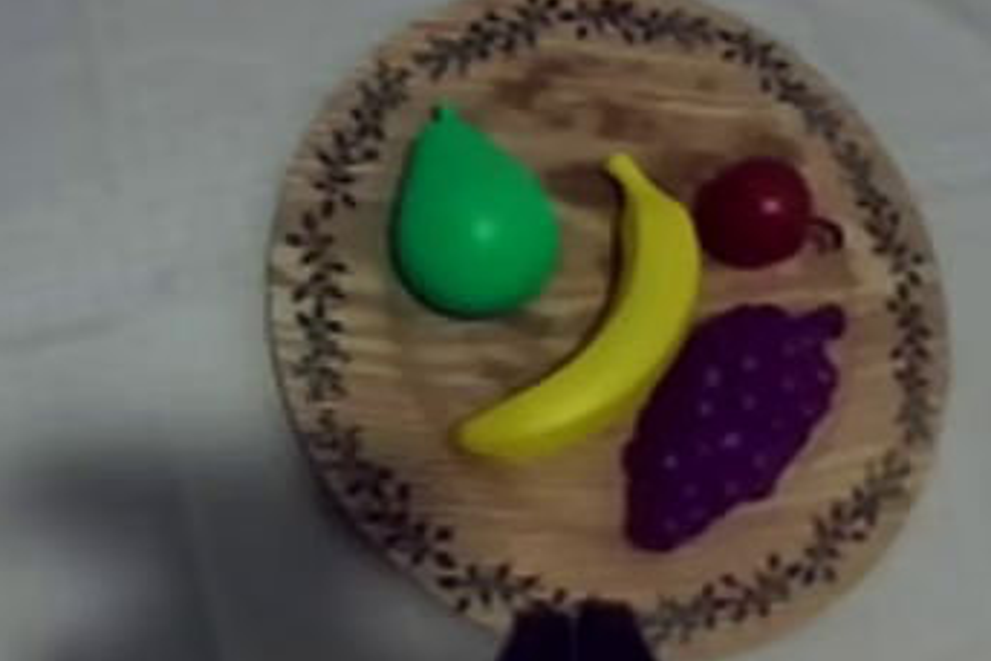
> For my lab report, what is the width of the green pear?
0.070 m
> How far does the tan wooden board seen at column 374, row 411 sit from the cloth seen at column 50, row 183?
0.163 m
